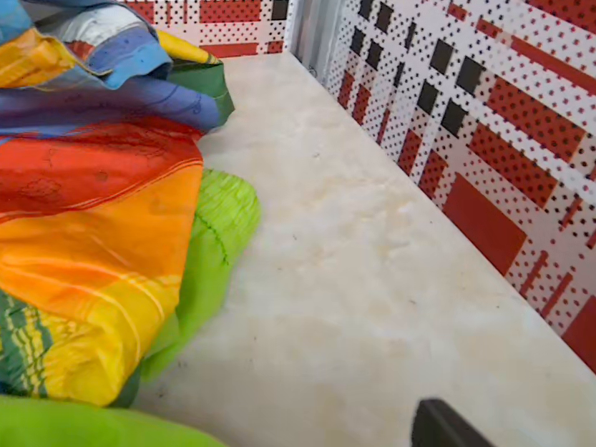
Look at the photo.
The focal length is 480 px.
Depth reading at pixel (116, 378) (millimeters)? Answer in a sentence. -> The camera is 122 mm from pixel (116, 378).
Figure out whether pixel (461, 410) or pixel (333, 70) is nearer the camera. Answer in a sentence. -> Pixel (461, 410) is closer to the camera.
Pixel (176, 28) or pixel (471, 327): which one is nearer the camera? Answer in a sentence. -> Pixel (471, 327) is nearer.
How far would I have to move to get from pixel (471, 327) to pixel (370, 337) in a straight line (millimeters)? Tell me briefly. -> Close to 55 mm.
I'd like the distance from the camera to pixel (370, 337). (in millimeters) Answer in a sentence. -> It's about 263 mm away.
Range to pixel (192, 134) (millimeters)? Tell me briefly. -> Close to 267 mm.
